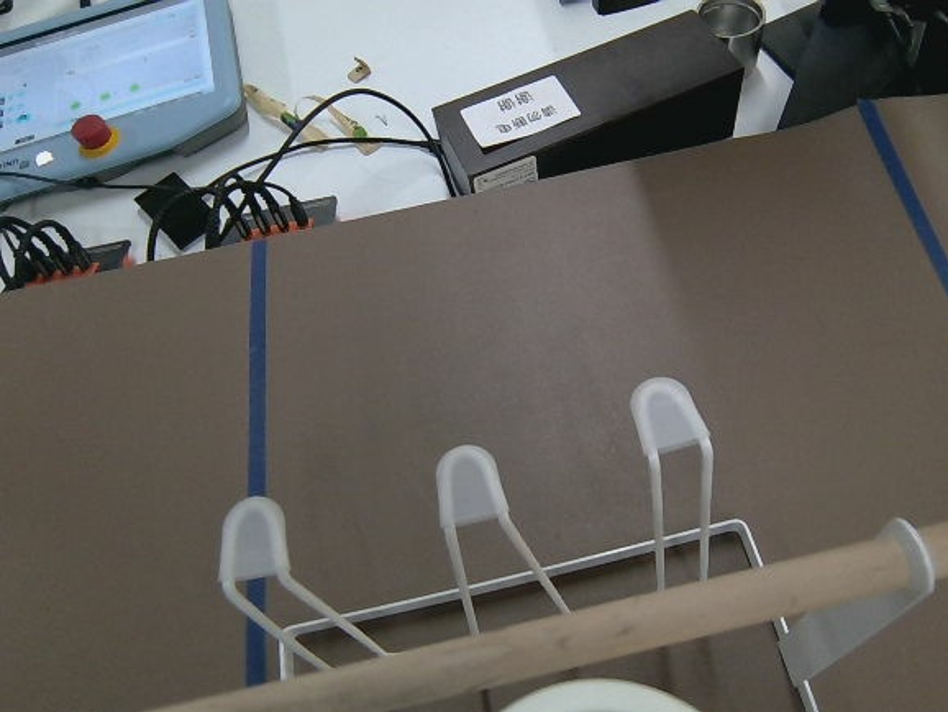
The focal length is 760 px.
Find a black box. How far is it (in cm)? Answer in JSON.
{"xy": [653, 91], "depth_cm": 56.8}
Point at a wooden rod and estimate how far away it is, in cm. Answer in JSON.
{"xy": [614, 630], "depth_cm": 18.9}
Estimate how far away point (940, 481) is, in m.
0.374
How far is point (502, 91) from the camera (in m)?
0.584
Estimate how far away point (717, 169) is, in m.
0.478
